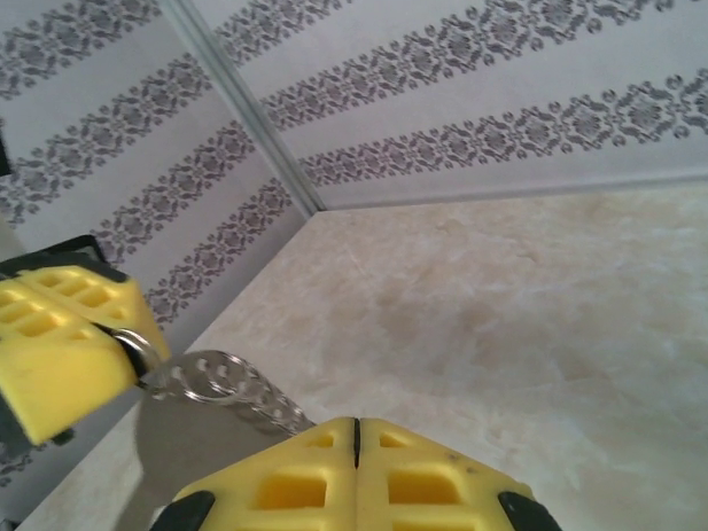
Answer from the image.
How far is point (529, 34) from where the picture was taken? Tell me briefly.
About 495 millimeters from the camera.
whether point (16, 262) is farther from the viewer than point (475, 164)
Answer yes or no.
No.
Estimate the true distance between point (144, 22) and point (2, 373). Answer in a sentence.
They're about 795 millimeters apart.
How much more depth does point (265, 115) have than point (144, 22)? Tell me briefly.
Roughly 125 millimeters.
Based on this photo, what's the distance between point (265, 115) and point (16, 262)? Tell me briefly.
Looks like 756 millimeters.
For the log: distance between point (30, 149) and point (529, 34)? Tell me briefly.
Roughly 686 millimeters in a straight line.
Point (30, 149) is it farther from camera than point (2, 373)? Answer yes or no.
Yes.
